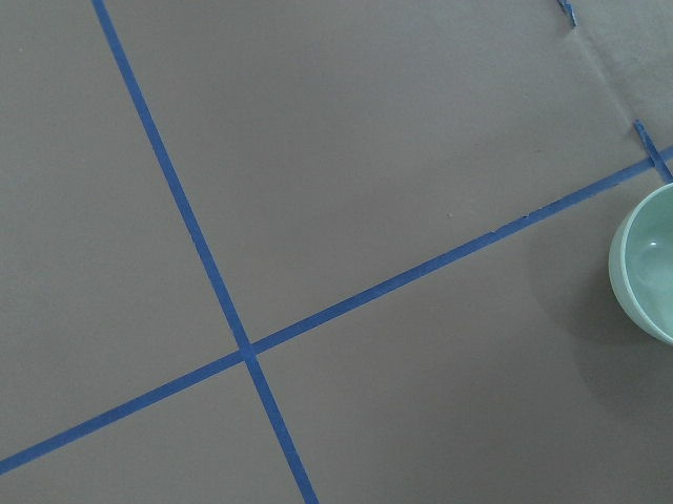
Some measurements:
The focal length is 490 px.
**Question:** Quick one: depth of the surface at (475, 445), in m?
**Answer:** I'd estimate 0.395 m.

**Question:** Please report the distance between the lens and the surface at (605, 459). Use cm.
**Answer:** About 39.5 cm.

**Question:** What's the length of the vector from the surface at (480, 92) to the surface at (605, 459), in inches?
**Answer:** Looks like 13.0 in.

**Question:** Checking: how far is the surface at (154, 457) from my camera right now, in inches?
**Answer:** It's about 15.3 in away.

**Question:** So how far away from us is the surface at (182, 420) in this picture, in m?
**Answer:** Somewhere near 0.395 m.

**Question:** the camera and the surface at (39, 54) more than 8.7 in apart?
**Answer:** yes

